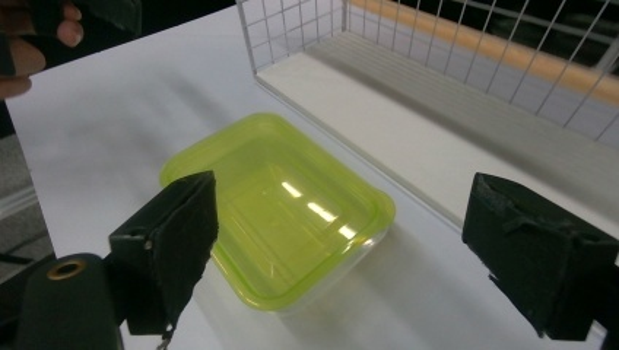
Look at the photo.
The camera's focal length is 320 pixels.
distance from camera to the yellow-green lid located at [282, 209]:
26.9 cm
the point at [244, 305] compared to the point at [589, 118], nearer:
The point at [244, 305]
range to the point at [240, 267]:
23.8 cm
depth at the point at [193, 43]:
47.7 cm
